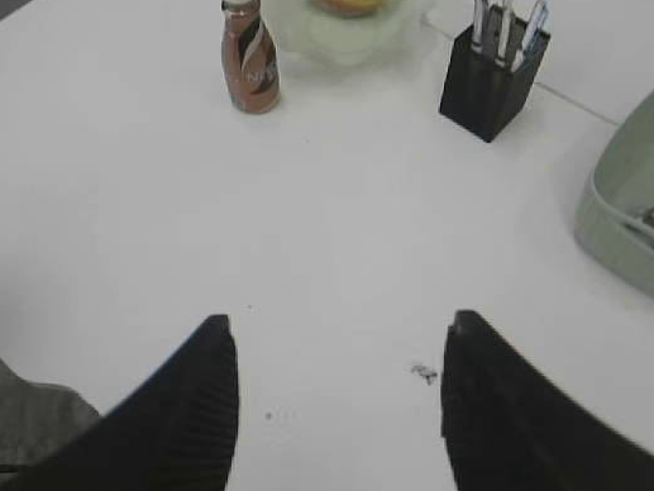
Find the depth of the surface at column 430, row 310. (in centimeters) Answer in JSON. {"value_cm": 59}
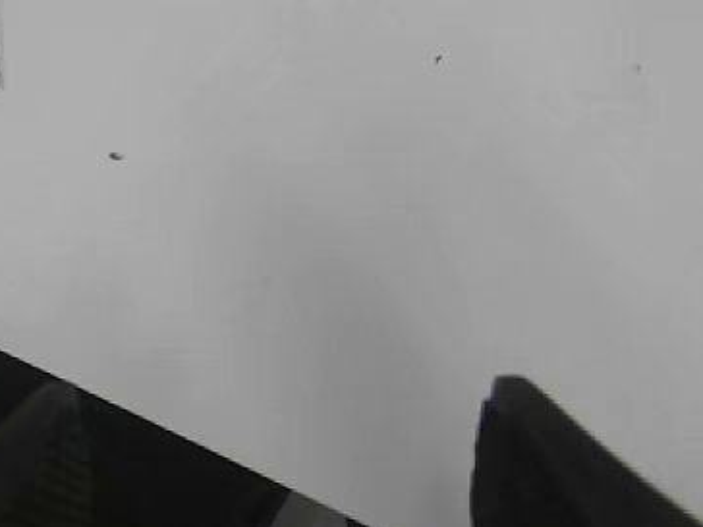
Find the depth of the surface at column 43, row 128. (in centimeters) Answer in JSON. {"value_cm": 35}
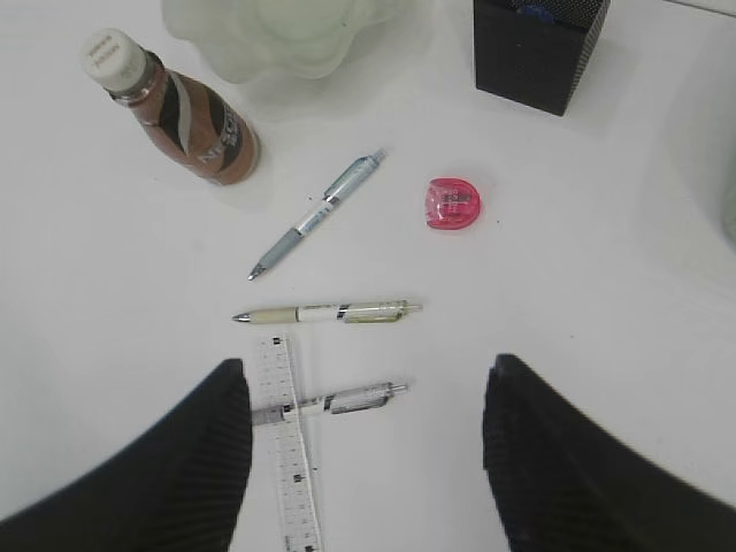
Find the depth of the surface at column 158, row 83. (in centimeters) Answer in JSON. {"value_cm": 35}
